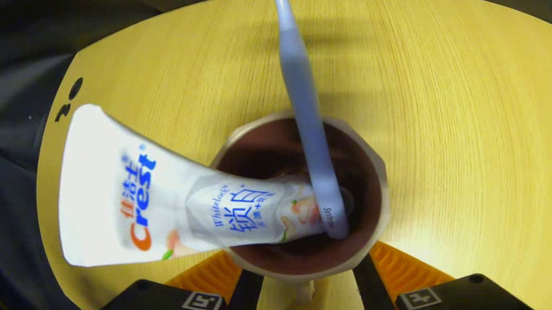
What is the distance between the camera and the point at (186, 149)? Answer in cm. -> 21cm
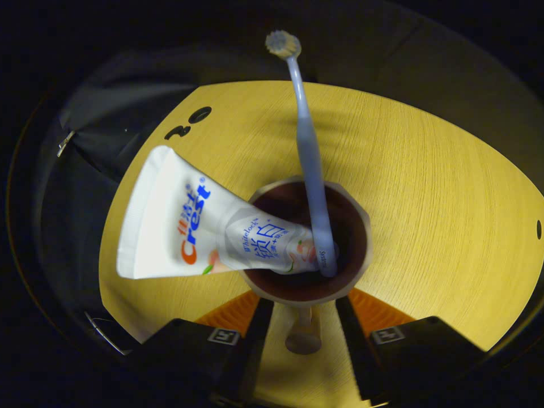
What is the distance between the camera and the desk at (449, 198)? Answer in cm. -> 14cm
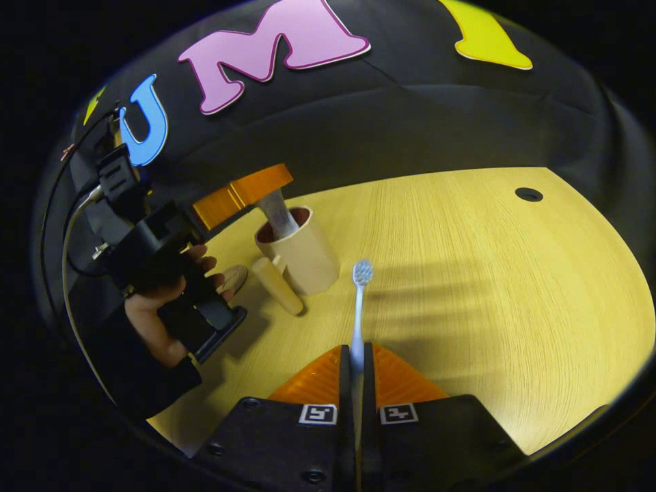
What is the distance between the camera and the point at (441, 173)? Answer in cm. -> 39cm
